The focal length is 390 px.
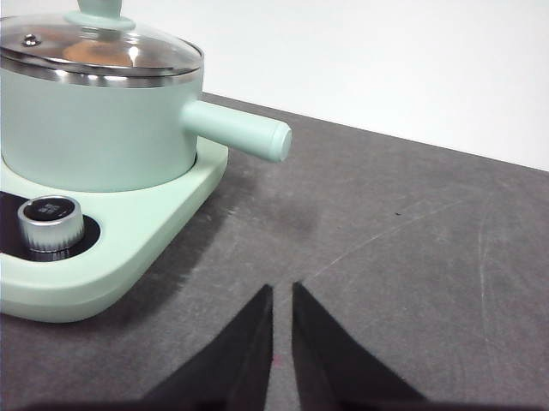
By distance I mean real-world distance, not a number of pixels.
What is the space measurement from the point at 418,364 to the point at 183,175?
0.770 feet

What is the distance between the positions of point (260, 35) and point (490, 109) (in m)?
0.412

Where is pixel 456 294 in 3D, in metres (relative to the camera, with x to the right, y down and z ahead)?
(0.157, 0.081, 0.349)

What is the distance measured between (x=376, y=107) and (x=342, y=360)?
0.666 meters

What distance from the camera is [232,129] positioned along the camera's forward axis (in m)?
0.293

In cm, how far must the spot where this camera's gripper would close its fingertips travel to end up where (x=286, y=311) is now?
18.0

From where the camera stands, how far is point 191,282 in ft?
0.997

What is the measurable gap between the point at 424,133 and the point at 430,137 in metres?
0.013

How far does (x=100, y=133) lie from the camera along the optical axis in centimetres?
26.5

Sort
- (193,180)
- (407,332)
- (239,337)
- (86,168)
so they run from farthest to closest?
(193,180)
(407,332)
(86,168)
(239,337)

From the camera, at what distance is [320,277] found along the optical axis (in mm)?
336

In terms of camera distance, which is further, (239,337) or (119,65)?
(119,65)

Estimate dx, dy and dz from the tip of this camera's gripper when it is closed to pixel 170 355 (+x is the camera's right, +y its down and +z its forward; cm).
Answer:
(-7.1, 6.7, 12.3)

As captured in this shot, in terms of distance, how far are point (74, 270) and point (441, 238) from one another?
35.8 centimetres

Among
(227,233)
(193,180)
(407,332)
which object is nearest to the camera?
(407,332)

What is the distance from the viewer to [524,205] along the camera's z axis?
54.0 cm

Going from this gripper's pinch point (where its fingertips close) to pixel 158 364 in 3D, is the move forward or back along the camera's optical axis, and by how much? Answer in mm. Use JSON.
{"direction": "forward", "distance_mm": 116}

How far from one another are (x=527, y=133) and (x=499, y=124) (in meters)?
0.048

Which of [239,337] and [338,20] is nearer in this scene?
[239,337]

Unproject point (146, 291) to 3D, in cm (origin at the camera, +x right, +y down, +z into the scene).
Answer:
(-10.0, 6.5, 28.8)

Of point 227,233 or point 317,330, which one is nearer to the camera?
point 317,330

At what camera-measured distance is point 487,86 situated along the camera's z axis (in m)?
0.636

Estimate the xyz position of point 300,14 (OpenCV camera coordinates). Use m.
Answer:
(0.033, -0.321, 0.655)

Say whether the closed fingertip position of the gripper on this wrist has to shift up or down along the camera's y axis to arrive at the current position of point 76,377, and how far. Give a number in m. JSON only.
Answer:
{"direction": "down", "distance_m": 0.070}

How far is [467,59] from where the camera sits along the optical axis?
62.5 cm

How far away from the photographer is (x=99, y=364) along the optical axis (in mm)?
233

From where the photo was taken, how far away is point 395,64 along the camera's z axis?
0.654 metres
